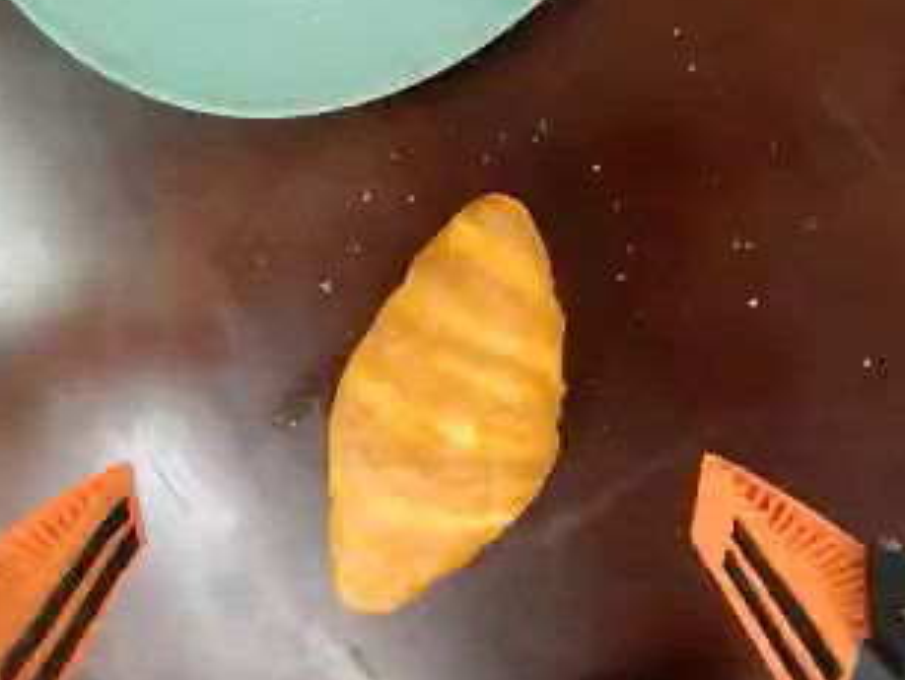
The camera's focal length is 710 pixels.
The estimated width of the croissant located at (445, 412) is 0.066 m.
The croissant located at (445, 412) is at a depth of 0.195 m.
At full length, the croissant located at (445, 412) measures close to 0.107 m.
